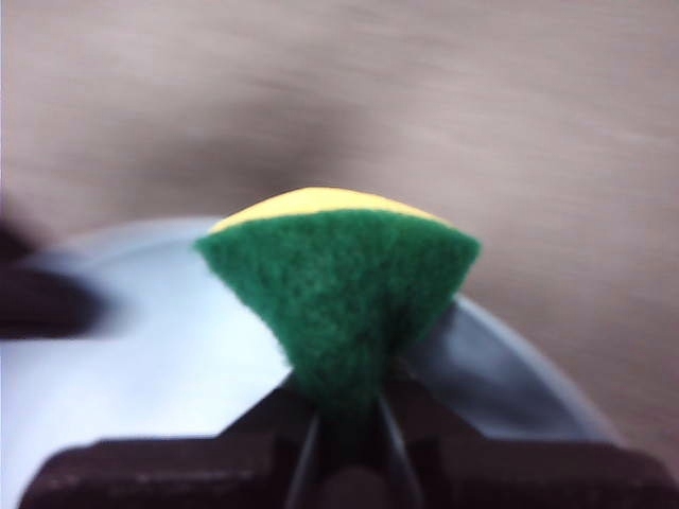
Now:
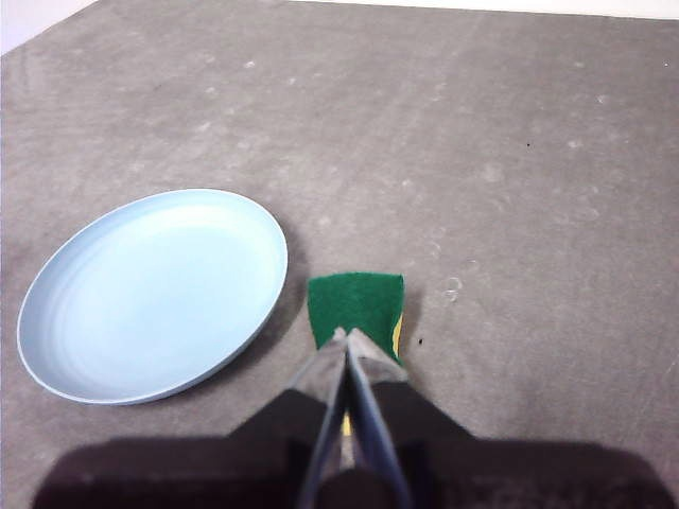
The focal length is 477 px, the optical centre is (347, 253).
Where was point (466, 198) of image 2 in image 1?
out of view
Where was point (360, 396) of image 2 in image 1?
on the gripper
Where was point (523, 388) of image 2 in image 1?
out of view
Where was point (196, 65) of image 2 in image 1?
out of view
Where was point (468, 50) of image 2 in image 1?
out of view
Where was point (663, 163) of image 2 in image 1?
out of view
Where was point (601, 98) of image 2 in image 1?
out of view
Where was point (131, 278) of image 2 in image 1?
hidden
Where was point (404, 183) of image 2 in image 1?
[647, 135]
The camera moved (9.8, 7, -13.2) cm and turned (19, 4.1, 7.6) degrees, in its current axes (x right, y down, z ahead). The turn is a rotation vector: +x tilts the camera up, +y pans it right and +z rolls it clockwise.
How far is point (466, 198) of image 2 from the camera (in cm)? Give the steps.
Match in image 1: out of view, so can't triangulate
Depth ~ 41.0 cm
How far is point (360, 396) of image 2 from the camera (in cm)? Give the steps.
Match in image 1: it moves with the camera, so can't triangulate
Depth ~ 10.3 cm
